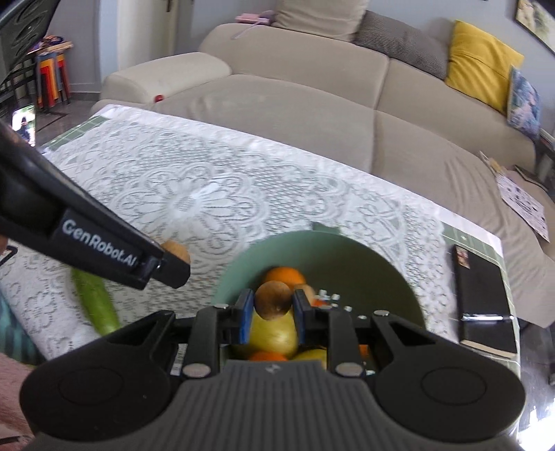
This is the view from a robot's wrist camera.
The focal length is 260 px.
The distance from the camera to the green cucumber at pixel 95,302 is 22 centimetres.
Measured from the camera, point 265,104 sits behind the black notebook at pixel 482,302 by 43 centimetres.
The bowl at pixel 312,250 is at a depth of 28 centimetres.
